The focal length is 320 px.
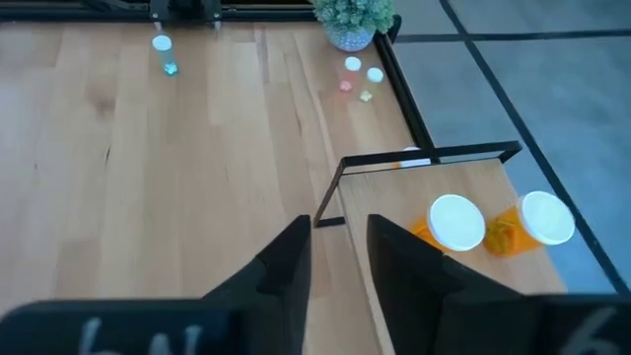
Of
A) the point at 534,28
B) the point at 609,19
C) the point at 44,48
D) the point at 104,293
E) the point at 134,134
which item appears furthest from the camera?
the point at 609,19

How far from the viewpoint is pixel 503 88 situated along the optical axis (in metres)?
1.90

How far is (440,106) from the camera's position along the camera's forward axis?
1751 millimetres

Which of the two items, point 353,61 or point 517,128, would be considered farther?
point 517,128

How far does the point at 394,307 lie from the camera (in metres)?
0.09

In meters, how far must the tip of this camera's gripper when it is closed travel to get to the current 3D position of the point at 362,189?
0.21

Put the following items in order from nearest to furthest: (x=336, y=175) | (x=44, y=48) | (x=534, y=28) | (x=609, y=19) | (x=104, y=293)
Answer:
1. (x=336, y=175)
2. (x=104, y=293)
3. (x=44, y=48)
4. (x=534, y=28)
5. (x=609, y=19)

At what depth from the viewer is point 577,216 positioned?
4.996 feet

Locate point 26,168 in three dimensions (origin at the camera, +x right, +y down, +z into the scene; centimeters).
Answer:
(-39.1, -1.2, 42.7)

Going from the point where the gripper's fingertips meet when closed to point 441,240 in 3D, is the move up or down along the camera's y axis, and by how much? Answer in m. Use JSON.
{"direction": "down", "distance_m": 0.029}

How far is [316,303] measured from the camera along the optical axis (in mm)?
400

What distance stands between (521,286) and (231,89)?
0.49 metres

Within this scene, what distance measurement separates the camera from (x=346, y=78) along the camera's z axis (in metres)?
0.59

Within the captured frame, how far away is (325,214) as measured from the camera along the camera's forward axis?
0.46 metres

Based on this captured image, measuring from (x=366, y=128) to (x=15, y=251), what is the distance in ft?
1.67

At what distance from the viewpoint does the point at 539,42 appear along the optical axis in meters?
2.17

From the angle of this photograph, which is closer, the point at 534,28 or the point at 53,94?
the point at 53,94

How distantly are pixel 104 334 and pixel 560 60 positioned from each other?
9.156ft

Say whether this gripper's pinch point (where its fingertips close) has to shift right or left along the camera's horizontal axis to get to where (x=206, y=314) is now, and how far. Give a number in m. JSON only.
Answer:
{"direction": "left", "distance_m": 0.022}

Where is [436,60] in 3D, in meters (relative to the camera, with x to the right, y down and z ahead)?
(0.752, -0.713, 1.937)

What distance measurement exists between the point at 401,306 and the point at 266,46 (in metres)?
0.60

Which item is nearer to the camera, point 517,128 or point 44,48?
point 44,48

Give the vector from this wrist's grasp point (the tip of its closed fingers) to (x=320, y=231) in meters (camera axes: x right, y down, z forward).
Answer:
(0.000, 0.058, 0.338)

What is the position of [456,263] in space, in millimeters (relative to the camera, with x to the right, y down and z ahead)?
(32, 19, 70)

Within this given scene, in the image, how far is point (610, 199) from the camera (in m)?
1.59

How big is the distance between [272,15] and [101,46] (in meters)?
0.32

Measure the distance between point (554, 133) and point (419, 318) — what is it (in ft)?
7.13
